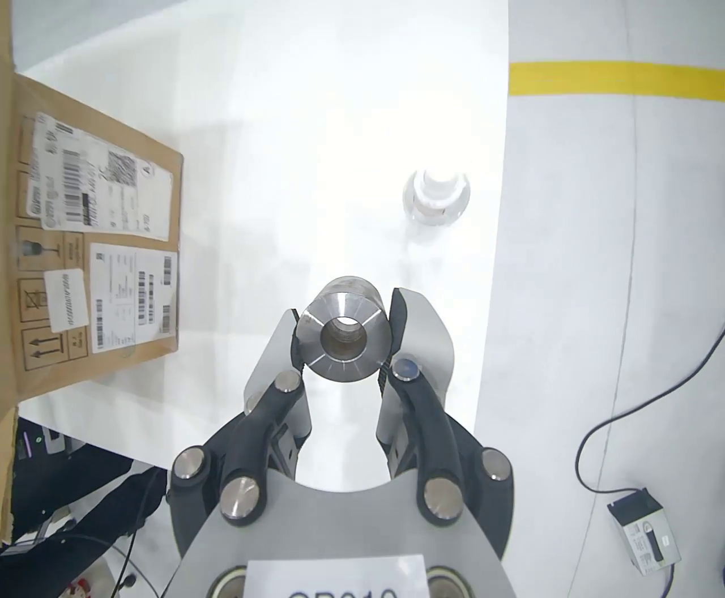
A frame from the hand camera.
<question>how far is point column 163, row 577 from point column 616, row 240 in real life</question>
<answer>2.246 m</answer>
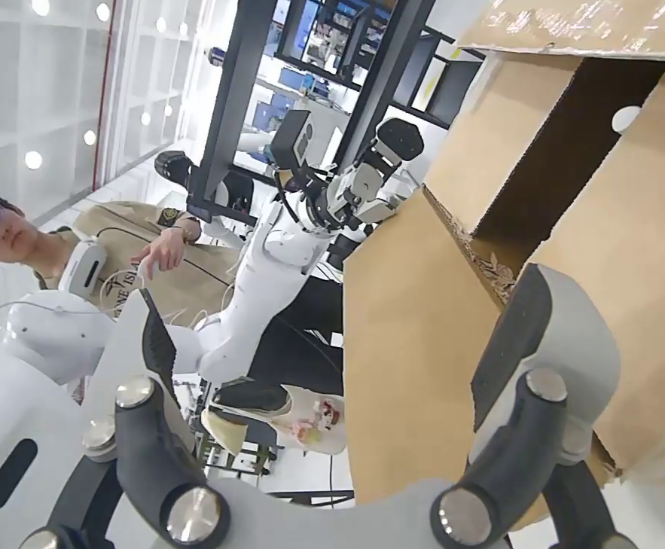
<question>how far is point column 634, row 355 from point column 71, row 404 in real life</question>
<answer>0.538 m</answer>
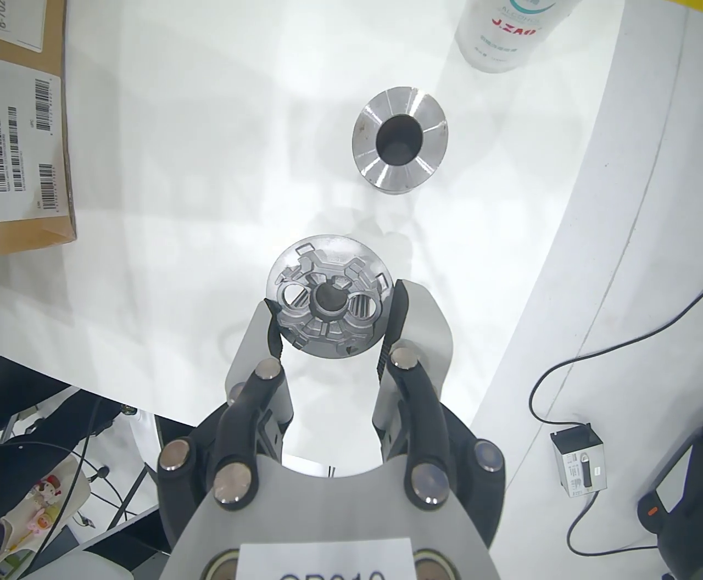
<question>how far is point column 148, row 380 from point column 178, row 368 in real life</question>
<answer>0.046 m</answer>
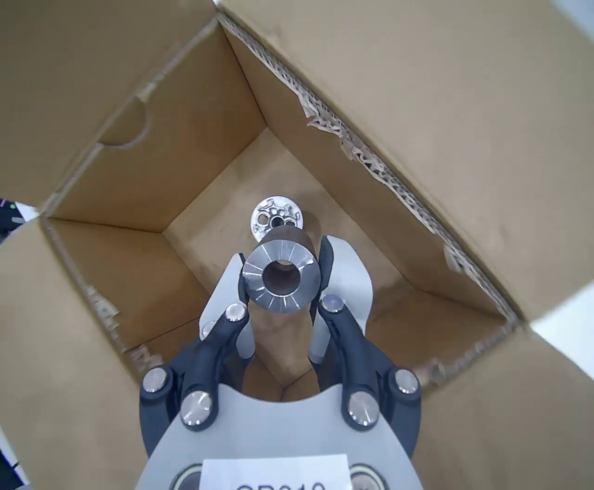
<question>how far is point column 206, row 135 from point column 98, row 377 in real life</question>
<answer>0.244 m</answer>
